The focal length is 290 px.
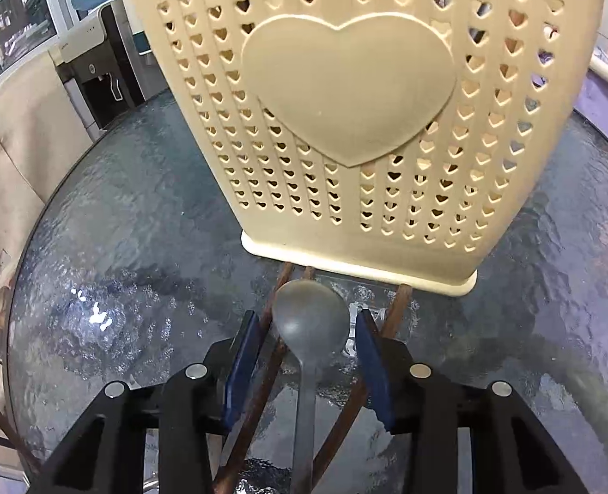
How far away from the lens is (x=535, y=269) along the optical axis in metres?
0.130

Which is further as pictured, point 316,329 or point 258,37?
point 316,329

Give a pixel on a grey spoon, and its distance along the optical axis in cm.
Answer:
[311, 325], 10.8 cm

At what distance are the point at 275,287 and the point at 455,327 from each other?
95 mm

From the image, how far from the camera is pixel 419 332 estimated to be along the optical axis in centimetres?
12.4

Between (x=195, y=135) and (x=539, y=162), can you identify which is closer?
(x=539, y=162)

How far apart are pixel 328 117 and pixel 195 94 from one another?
4.7 centimetres

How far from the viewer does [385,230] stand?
113 mm

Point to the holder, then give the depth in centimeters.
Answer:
(353, 107), 7.1 centimeters

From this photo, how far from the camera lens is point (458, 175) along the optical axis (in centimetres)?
7.7

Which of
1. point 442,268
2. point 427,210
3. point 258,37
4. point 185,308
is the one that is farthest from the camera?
point 185,308

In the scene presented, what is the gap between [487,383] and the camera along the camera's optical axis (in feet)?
0.334

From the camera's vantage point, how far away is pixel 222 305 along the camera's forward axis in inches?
5.77

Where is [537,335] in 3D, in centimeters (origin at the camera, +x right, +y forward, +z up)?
(12.4, 10.8, -4.8)

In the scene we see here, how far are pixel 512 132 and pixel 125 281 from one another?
8.47 inches

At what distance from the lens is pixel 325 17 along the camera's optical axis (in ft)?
0.167

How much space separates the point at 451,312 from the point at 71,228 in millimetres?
322

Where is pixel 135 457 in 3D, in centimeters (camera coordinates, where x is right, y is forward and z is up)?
(-4.5, 4.9, -5.6)

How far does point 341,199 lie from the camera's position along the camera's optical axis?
0.106 meters
